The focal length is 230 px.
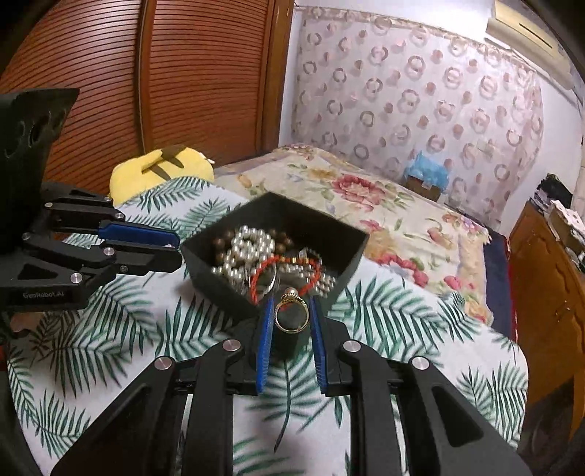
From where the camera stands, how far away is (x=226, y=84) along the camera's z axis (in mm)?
853

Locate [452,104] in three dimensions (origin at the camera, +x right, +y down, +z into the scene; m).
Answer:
(1.279, -1.123, 1.162)

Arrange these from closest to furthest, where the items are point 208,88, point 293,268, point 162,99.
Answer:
point 293,268 → point 162,99 → point 208,88

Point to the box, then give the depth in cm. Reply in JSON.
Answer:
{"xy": [234, 293], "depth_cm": 15.2}

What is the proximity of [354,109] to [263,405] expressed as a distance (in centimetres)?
210.1

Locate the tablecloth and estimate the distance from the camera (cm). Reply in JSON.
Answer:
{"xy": [402, 330], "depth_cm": 19.5}

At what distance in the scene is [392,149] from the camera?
167.9 cm

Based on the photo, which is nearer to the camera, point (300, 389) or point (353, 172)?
point (300, 389)

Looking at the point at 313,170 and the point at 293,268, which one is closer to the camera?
the point at 293,268

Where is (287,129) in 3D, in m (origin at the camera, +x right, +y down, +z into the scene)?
(-0.032, -1.220, 2.127)

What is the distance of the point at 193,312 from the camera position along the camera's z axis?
195 mm

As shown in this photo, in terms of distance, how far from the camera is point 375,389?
0.06m

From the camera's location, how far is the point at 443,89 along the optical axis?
1.14 meters

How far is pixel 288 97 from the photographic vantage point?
74.32 inches

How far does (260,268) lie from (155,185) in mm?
553

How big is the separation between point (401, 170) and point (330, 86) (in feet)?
3.26

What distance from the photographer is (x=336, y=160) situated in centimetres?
129.0

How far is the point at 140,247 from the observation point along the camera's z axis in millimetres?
112

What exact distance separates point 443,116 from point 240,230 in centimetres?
193.5
